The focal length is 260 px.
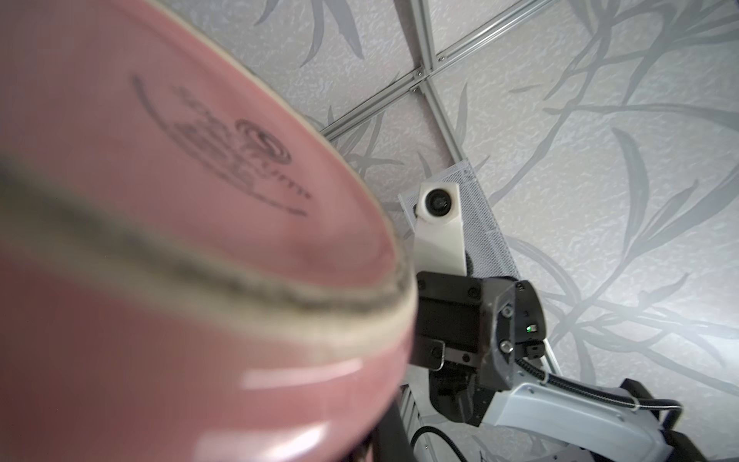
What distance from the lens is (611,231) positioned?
591 millimetres

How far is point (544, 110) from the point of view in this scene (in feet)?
2.071

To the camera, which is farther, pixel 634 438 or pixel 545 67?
pixel 545 67

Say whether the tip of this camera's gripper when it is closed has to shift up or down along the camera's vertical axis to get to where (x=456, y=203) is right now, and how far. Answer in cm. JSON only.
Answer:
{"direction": "up", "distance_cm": 7.1}

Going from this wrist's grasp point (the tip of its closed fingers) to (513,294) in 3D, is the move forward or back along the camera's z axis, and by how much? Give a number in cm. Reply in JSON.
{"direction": "forward", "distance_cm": 8.8}

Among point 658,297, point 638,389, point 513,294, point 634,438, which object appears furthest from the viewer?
point 658,297

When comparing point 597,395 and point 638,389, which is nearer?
point 597,395

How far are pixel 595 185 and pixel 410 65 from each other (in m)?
0.524

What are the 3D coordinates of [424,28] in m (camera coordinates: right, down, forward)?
(0.120, -0.404, 0.556)

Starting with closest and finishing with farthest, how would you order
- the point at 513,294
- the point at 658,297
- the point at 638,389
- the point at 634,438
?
the point at 513,294 → the point at 634,438 → the point at 638,389 → the point at 658,297

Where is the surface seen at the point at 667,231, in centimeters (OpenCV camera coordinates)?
(64.5, 0.4, 55.9)

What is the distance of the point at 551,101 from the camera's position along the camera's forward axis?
2.053 feet

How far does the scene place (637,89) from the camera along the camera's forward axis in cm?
57.2

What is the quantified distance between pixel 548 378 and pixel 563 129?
55.9 cm

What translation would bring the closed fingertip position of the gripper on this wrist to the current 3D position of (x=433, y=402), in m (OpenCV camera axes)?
(0.071, 0.123, 0.186)

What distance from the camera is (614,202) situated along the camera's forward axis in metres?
0.588

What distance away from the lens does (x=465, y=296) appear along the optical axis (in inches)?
7.82

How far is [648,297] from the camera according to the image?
0.571 m

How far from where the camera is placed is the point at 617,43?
1.910 ft

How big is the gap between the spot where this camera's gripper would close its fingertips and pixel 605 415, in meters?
0.347

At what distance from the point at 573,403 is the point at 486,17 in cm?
75.3

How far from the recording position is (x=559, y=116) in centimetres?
62.1

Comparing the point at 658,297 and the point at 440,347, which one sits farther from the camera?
the point at 658,297

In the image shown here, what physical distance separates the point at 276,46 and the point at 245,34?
0.058 meters

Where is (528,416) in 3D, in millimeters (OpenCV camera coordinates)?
(179, 195, 289)

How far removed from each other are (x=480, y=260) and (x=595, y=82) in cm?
46.1

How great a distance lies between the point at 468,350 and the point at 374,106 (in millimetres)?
681
